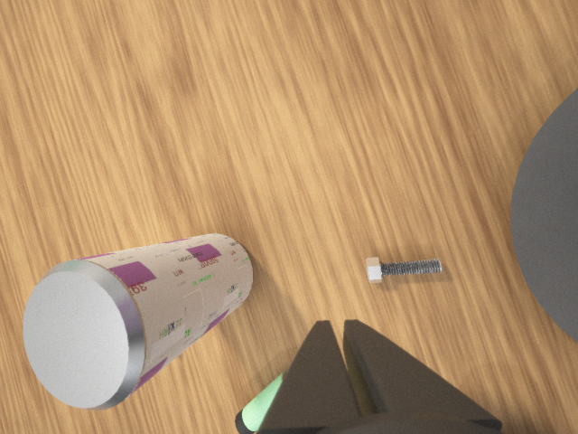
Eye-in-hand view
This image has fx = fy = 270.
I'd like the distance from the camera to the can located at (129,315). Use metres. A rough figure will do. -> 0.11
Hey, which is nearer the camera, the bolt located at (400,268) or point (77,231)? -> bolt located at (400,268)
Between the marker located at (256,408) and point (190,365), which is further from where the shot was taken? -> point (190,365)
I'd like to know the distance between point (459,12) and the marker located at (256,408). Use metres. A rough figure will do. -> 0.31
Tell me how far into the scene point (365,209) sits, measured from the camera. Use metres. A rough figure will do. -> 0.20
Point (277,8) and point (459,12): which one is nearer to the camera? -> point (459,12)
